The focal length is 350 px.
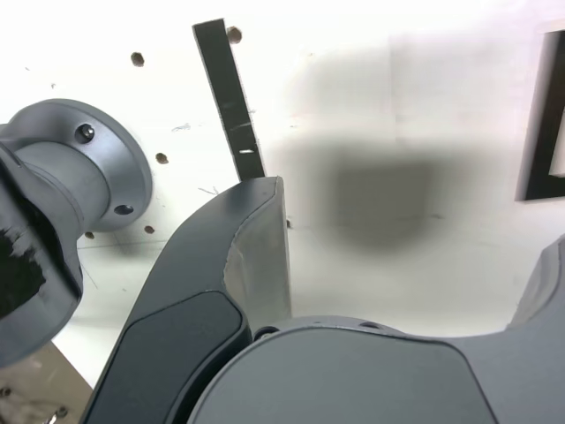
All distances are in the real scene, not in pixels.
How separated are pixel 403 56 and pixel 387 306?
20.7 centimetres

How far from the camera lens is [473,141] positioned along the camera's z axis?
0.217 m

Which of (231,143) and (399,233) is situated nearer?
(231,143)

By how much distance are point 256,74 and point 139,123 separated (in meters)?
0.089

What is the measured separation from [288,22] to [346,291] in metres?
0.214

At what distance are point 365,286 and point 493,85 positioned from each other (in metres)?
0.175

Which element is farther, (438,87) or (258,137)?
(258,137)

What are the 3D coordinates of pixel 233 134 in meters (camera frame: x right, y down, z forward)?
(-0.031, -0.052, 0.232)

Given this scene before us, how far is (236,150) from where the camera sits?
0.238 meters

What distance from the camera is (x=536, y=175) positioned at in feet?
0.734

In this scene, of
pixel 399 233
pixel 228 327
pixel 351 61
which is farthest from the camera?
pixel 399 233

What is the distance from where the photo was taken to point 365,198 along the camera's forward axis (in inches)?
9.77

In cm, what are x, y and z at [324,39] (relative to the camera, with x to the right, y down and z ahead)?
(2.5, -9.8, 19.5)

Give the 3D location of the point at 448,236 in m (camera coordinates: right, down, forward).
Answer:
(0.127, 0.018, 0.257)

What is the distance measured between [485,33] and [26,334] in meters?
0.294

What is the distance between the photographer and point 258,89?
214 millimetres

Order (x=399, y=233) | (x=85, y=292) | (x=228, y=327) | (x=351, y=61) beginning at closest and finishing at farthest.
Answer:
(x=228, y=327)
(x=351, y=61)
(x=399, y=233)
(x=85, y=292)

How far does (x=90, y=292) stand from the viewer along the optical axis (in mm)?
341

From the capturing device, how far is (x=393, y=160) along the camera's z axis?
9.05 inches

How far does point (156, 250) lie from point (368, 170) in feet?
0.622

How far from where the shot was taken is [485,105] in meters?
0.204

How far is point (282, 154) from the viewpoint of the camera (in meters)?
0.236

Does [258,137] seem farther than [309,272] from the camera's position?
No
